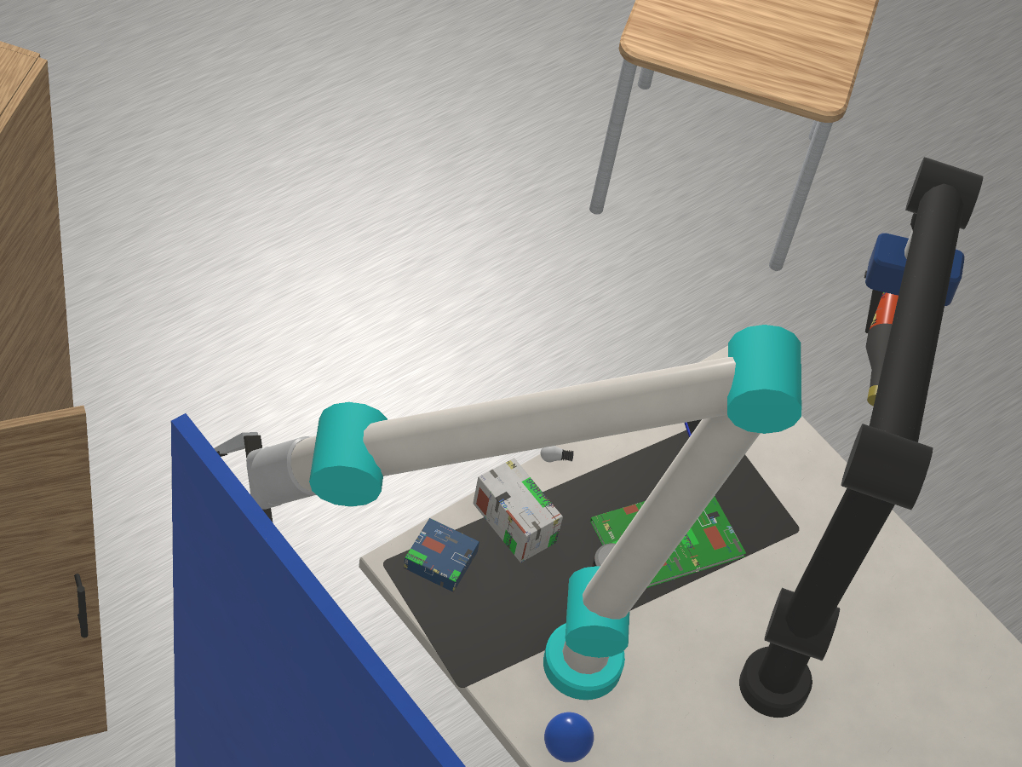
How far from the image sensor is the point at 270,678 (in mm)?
2584

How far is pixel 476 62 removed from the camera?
178.53 inches

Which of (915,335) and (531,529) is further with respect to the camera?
(531,529)

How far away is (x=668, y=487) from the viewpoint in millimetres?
2569

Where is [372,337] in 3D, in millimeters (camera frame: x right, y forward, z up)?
(-264, 4068, 89)

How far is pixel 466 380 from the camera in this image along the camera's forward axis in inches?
158.79

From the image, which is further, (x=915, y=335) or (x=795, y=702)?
(x=795, y=702)

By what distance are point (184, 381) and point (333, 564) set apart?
477 millimetres

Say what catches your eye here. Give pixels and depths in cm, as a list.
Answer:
- ball [569, 737]: 282.2 cm
- bulb [556, 454]: 314.0 cm

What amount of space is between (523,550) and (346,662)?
2.349 feet

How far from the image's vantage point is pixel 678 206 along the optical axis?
4360 mm

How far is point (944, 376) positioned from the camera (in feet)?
13.71

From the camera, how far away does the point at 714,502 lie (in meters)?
3.14

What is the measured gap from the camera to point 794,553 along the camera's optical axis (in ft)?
10.21

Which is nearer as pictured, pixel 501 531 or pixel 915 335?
pixel 915 335

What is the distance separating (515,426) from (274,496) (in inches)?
12.98

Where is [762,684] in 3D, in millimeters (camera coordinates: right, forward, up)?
(346, 2937, -414)

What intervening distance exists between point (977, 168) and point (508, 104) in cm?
100.6
